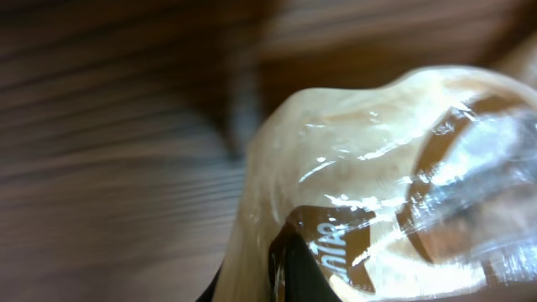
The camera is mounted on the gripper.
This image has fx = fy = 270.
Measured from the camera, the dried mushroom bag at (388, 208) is 12.7 cm away.
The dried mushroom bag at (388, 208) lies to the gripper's right.
